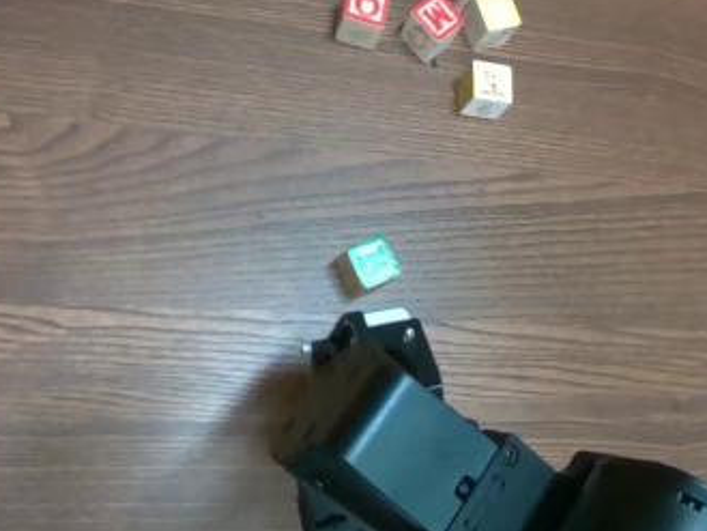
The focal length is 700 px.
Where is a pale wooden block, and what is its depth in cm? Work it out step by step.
Position in the image: (486, 84)
Edges: (485, 61), (485, 117)
Size in the image = 117 - 61 = 56 px
True size ≈ 3.9 cm
Depth = focal length * true size / size in the image = 700 * 3.9 / 56 = 48.8 cm
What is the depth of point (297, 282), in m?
0.47
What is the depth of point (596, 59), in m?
0.58
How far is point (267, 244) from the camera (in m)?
0.47
